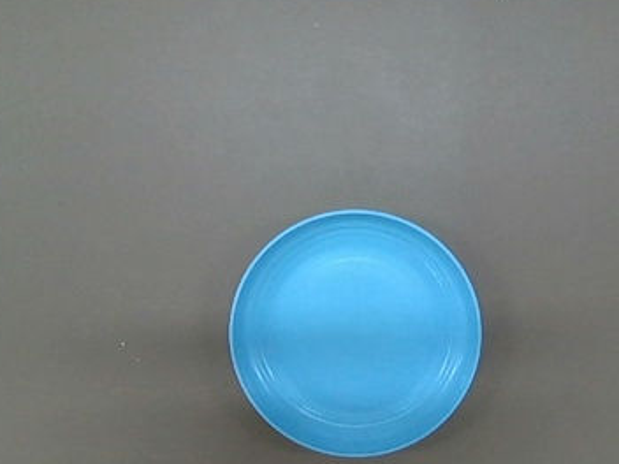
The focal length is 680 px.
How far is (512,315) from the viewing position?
0.548 meters

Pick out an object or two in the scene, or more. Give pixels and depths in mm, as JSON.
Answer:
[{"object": "blue plate", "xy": [356, 333], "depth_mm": 550}]

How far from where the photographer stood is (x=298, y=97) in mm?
548

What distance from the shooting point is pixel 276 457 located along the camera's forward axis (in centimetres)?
56.5

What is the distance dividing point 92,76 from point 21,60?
0.059 meters

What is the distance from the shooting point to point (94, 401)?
57.1 cm

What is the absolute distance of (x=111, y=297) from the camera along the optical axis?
566 millimetres

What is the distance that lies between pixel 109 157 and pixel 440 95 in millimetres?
271

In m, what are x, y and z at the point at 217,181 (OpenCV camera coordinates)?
(-0.074, -0.040, 0.555)

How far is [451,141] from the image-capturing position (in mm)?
543

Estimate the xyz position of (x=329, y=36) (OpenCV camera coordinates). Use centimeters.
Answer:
(1.6, -15.5, 54.3)

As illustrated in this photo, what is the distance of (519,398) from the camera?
551 millimetres

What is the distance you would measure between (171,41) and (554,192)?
0.329 meters

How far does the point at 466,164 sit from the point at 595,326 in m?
0.168

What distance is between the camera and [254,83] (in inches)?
21.62
